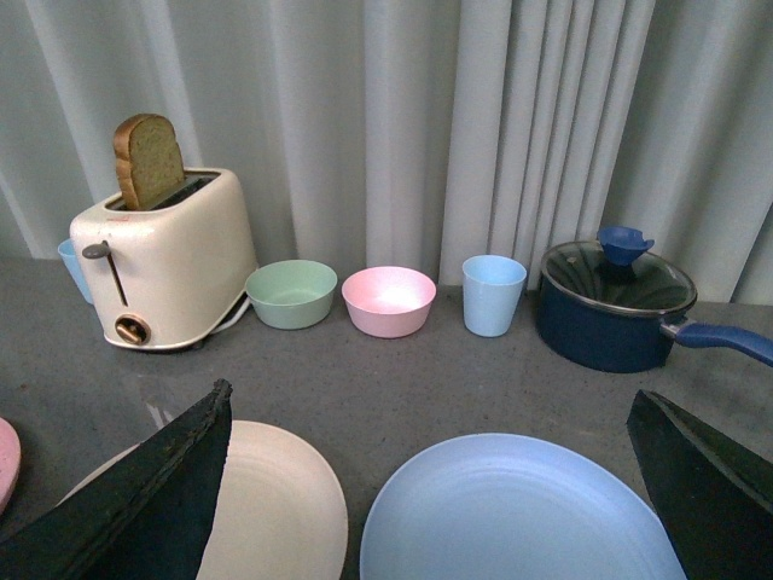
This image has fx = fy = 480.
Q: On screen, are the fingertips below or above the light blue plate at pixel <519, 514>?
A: above
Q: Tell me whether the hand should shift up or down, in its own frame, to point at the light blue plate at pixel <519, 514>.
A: down
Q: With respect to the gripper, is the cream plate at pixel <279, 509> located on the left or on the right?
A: left
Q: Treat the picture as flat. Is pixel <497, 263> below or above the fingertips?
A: above
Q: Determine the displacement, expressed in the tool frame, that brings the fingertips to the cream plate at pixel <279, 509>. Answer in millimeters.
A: 92 mm left, 262 mm down, 164 mm forward
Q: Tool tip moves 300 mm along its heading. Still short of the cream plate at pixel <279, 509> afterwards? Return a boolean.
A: false
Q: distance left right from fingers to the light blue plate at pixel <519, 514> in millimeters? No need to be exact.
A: 97 mm right
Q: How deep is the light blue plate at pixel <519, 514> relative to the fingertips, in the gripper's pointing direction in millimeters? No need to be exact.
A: approx. 166 mm
